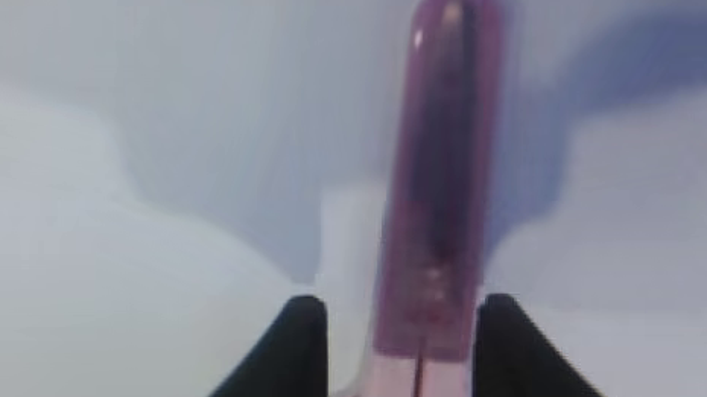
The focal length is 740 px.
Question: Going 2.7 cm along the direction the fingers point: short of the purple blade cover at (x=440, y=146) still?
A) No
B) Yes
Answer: A

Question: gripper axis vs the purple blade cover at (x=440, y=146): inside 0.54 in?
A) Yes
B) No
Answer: B

